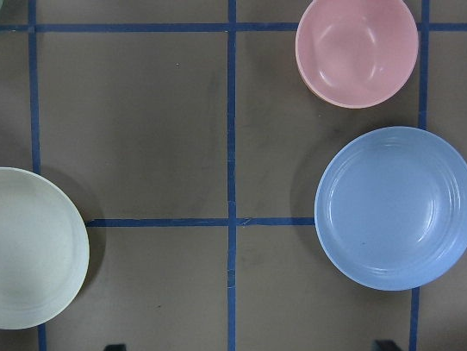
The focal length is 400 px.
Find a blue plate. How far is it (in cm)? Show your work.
Pixel: (396, 198)
Endpoints: (395, 127), (395, 290)
Size in the image = 290 − 127 = 163 px
Physical size ≈ 20.2 cm
Depth = focal length × physical size ÷ size in the image = 400 × 20.2 ÷ 163 = 49.6 cm
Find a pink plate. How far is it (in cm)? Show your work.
Pixel: (356, 45)
Endpoints: (295, 53), (417, 53)
Size in the image = 417 − 295 = 122 px
Physical size ≈ 13.4 cm
Depth = focal length × physical size ÷ size in the image = 400 × 13.4 ÷ 122 = 43.9 cm
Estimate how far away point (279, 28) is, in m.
0.493
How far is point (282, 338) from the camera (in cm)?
52.5
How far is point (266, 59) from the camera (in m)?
0.496
